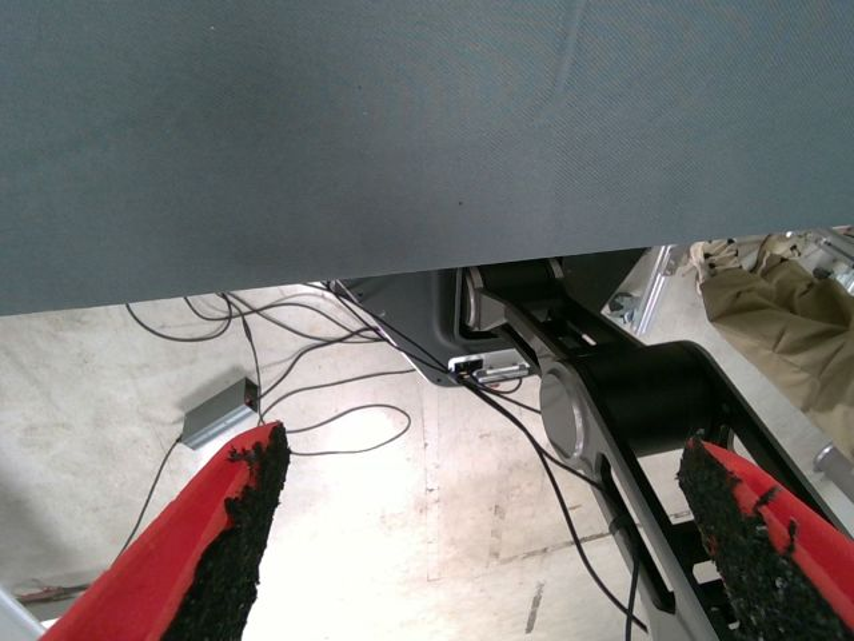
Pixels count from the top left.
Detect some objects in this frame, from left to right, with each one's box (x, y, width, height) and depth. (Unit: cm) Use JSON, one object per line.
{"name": "gray metal box", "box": [181, 378, 77, 72], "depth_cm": 133.1}
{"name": "khaki fabric", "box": [701, 256, 153, 203], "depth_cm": 119.4}

